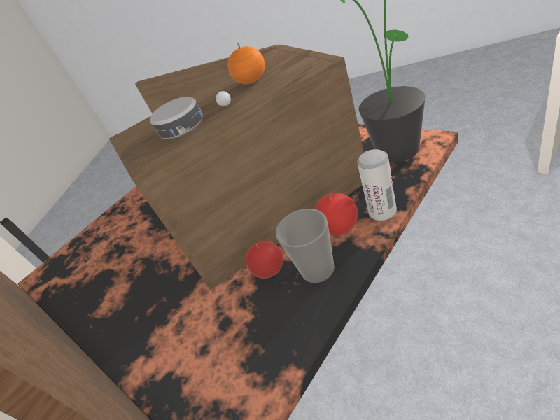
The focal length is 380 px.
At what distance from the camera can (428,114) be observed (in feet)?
8.573

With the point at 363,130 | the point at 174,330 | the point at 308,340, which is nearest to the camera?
the point at 308,340

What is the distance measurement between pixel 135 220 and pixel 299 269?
1.810ft

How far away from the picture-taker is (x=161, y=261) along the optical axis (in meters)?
0.840

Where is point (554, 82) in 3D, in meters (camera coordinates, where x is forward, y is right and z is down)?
(1.606, 1.165, -0.543)

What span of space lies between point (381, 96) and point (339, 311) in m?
0.481

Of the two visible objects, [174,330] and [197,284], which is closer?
[174,330]

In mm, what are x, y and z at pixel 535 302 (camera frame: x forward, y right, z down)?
(1455, 985, 354)

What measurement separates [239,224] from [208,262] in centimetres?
9.1

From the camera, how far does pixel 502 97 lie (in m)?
2.490

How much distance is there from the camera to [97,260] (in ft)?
3.015

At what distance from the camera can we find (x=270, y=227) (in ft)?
2.414

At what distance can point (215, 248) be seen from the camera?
690 millimetres

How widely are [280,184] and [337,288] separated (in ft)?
0.702

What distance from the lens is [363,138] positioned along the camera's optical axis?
0.948 m

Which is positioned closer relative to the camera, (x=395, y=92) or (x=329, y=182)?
(x=329, y=182)

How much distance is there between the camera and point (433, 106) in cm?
267.1

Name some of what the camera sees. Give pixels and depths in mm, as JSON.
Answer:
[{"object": "ball", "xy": [222, 99], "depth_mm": 644}, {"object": "can", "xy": [377, 184], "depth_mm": 660}, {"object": "cup", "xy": [313, 253], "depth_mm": 600}]
